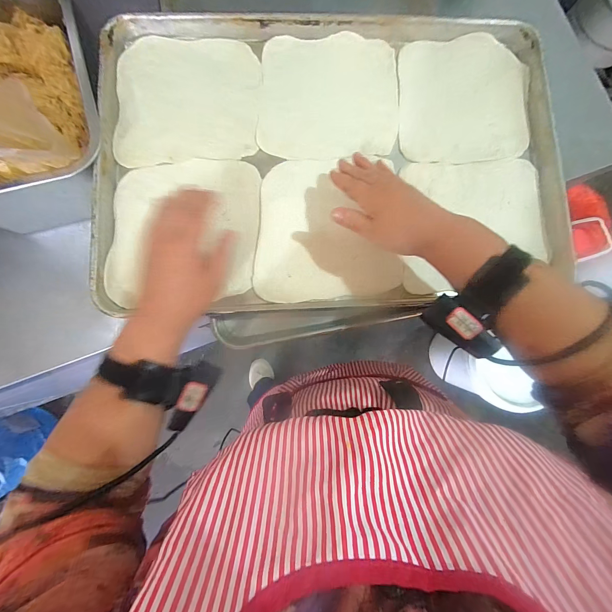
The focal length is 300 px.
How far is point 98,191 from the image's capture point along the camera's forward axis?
36.4cm

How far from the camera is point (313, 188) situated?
0.398m

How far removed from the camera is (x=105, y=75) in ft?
1.252

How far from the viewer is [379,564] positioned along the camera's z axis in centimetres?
15.7

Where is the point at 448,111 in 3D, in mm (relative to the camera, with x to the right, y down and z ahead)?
(205, -281, 417)

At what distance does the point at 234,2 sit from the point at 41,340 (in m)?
0.705

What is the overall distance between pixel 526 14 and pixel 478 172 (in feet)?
1.716

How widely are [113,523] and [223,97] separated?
491mm

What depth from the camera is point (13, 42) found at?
1.388 ft

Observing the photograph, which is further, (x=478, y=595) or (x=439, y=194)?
(x=439, y=194)

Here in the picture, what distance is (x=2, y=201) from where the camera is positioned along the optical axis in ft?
1.344

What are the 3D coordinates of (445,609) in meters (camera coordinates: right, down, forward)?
(0.065, 0.139, 0.140)

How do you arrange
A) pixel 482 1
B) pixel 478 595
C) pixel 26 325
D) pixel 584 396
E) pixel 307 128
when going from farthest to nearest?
pixel 482 1
pixel 26 325
pixel 307 128
pixel 584 396
pixel 478 595

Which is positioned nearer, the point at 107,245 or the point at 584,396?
the point at 584,396

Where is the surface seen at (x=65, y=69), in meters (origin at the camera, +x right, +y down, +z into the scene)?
(-0.330, -0.326, 0.403)

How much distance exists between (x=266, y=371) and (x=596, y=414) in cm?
107.1

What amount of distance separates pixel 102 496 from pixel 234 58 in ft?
1.775

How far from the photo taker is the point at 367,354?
1314 millimetres

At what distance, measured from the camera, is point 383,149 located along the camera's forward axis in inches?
16.06

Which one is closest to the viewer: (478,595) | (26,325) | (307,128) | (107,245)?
(478,595)

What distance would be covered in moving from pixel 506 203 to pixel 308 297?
30.1cm

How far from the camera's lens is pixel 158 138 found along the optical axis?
0.396 meters

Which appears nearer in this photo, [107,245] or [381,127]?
[107,245]
